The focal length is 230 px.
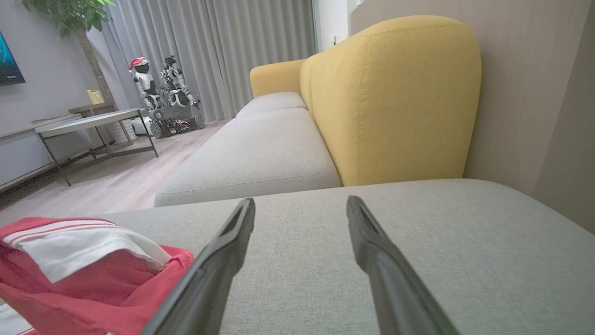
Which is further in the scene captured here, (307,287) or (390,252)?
(307,287)

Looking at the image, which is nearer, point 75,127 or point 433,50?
point 433,50

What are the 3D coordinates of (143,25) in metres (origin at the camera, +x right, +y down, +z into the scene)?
(-2.225, -2.319, 3.187)

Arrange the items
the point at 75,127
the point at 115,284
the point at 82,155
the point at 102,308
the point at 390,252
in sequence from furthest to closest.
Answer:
the point at 82,155 → the point at 75,127 → the point at 115,284 → the point at 102,308 → the point at 390,252

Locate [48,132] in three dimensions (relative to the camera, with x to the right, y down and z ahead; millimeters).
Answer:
(-1905, -410, 1656)

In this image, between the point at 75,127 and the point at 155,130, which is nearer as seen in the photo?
the point at 75,127

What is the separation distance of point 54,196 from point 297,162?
2136 mm

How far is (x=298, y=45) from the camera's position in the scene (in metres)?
3.368

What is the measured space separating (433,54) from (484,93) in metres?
0.170

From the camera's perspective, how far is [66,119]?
218.3 cm

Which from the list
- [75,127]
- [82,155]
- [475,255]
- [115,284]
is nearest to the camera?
[115,284]

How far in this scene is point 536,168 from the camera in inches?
16.93

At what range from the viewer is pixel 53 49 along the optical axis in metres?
2.371

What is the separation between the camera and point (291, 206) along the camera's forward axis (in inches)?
16.52

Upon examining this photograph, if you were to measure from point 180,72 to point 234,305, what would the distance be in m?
3.648

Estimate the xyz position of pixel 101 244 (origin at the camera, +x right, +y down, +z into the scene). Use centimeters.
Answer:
(-18.3, 5.5, 20.8)

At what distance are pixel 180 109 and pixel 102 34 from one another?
62.61 inches

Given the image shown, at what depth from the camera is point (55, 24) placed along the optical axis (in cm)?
239.1

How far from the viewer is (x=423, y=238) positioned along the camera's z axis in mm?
305

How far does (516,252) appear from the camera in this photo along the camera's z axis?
26.8 cm

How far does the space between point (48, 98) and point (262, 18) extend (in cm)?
276.1

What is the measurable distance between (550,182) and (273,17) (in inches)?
148.11

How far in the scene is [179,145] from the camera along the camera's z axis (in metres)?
2.589
